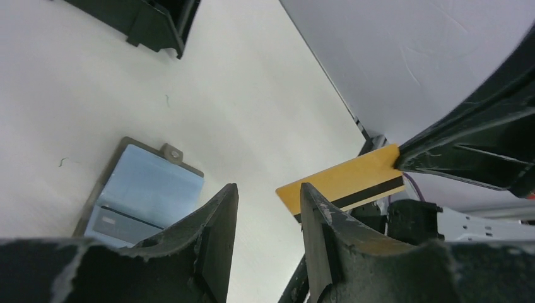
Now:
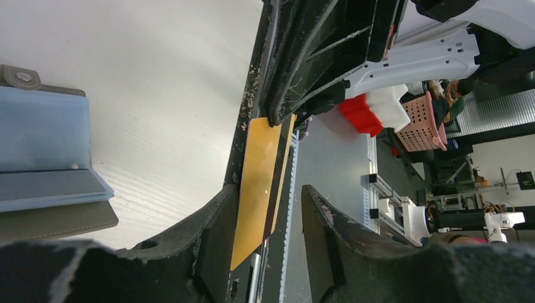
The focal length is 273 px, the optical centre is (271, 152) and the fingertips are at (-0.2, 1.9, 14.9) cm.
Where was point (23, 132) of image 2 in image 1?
[154, 191]
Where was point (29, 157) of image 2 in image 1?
[149, 211]
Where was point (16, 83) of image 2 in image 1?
[168, 157]
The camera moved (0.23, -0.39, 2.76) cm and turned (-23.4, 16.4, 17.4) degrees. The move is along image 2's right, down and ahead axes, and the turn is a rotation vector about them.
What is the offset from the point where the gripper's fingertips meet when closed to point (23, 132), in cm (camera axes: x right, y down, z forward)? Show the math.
In image 1: (154, 191)
Lens distortion: small, but there's too little parallax to triangulate reliably
Depth by eye: about 22.6 cm
Right of the camera: about -20.9 cm
Down from the camera: about -1.7 cm
From the fingertips = (right, down, depth) - fingertips = (-20.9, -1.7, 22.6) - (-0.2, 1.9, 14.9) = (-20.7, -3.6, 7.7) cm
Is that point where the fingertips would close? no
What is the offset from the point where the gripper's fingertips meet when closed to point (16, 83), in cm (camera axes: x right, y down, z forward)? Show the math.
In image 1: (168, 157)
Lens distortion: small, but there's too little parallax to triangulate reliably
Depth by eye: about 20.9 cm
Right of the camera: about -19.8 cm
Down from the camera: about -5.3 cm
From the fingertips = (right, down, depth) - fingertips = (-19.8, -5.3, 20.9) - (-0.2, 1.9, 14.9) = (-19.6, -7.2, 6.0) cm
Is that point where the fingertips would close? no
